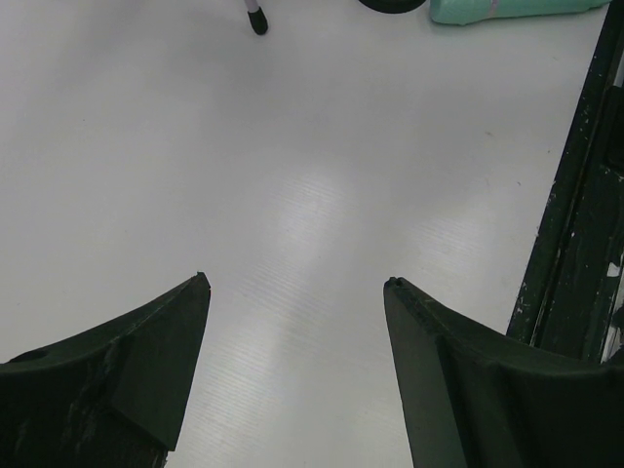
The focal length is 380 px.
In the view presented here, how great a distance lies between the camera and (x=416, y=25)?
474 mm

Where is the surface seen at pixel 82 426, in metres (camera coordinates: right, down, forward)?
(-0.042, 0.034, 0.069)

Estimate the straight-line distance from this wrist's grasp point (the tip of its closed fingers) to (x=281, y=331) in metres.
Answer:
0.246

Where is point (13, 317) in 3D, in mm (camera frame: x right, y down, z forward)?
(-300, 78, 376)

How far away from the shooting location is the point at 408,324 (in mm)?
117

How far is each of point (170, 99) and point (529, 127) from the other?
422mm

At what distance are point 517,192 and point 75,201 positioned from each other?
485mm

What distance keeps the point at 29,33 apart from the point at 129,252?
1.000 feet

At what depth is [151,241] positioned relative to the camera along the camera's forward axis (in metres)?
0.399

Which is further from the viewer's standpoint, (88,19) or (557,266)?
(88,19)

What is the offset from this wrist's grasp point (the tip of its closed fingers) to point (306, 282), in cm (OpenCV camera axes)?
(-0.2, 2.6, 24.5)

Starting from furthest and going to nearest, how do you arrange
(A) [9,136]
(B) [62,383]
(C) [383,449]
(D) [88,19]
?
1. (D) [88,19]
2. (A) [9,136]
3. (C) [383,449]
4. (B) [62,383]

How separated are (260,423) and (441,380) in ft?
1.049

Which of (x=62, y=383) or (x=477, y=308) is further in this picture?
(x=477, y=308)

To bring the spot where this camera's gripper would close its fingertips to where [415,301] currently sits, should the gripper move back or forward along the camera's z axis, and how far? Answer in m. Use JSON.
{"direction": "back", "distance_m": 0.036}

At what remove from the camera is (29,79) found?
0.439m

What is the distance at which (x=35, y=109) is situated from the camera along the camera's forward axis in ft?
1.411

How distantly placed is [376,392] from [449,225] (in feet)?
0.625

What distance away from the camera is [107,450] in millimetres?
78

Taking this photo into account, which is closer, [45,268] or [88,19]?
[45,268]

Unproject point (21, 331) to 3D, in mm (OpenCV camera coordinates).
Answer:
(-289, 92, 373)

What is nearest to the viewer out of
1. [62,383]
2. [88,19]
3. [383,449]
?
[62,383]

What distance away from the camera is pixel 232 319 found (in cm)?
38.3

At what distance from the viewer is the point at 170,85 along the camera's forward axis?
44.3 centimetres

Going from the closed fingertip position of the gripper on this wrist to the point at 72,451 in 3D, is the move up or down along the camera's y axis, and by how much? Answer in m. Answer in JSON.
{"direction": "down", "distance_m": 0.020}

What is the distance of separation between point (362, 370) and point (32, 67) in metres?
0.507

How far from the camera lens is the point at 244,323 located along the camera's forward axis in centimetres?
38.3
